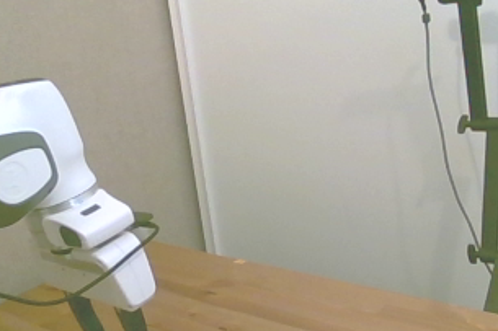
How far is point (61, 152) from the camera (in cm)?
66.5
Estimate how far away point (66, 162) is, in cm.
67.0
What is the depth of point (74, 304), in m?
0.78
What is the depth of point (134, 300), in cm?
66.3
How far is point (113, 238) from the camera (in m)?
0.67
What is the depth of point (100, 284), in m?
0.69
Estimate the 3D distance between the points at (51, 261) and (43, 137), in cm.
18.9
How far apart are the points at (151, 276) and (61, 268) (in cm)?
13.4
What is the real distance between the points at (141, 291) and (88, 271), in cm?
7.1
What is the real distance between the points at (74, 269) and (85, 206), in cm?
8.8
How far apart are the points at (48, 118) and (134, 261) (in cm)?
17.1
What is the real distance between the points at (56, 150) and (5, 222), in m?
0.10
